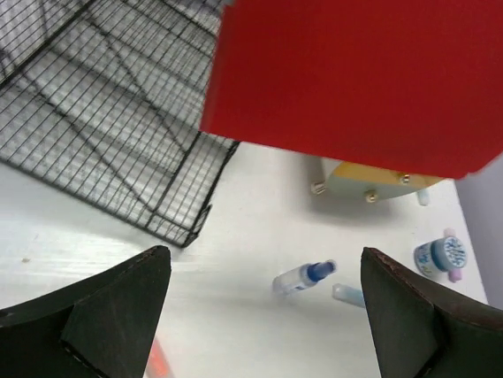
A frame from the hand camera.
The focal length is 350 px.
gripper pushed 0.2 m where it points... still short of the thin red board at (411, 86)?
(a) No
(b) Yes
a
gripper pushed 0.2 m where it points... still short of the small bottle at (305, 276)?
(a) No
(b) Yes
a
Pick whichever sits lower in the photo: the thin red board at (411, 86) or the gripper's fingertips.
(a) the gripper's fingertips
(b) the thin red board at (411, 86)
a
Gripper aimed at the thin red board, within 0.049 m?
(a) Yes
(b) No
b
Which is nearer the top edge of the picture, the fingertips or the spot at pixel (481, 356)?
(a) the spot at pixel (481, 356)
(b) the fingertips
b
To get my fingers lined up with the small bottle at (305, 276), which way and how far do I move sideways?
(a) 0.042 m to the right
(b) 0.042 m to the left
a
